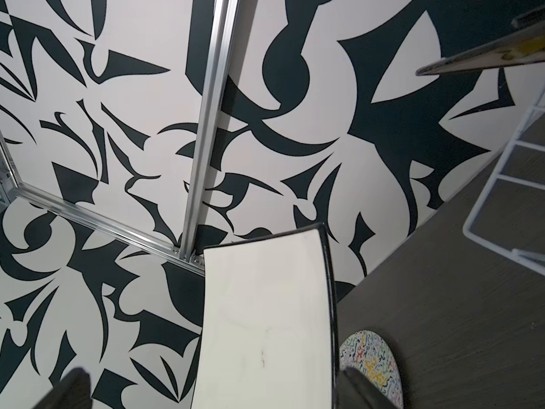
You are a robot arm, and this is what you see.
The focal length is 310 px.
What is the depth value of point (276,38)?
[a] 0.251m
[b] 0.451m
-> [b]
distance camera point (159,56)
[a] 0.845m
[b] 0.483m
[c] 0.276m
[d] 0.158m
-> [b]
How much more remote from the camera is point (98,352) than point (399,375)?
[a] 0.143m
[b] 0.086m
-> [a]
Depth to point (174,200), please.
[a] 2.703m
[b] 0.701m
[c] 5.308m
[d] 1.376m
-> [b]
